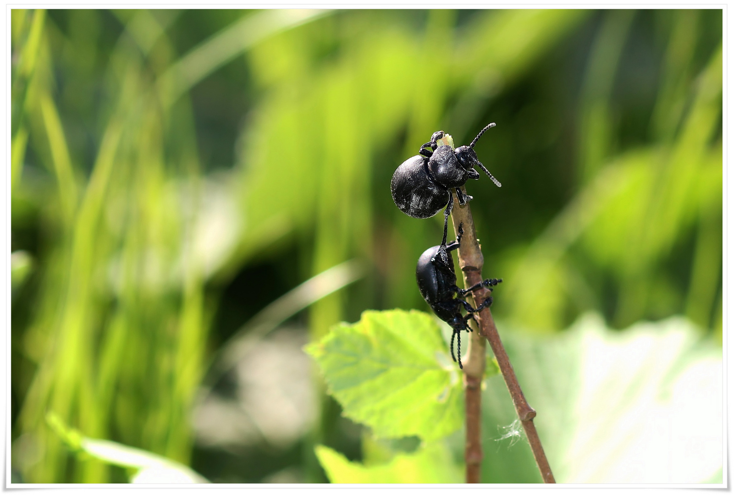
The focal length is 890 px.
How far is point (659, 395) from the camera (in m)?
0.175
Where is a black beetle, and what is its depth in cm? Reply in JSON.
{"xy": [446, 288], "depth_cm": 11.9}
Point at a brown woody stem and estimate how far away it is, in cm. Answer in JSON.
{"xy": [479, 359], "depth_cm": 11.5}
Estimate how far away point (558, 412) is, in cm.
17.7
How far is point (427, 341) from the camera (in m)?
0.128
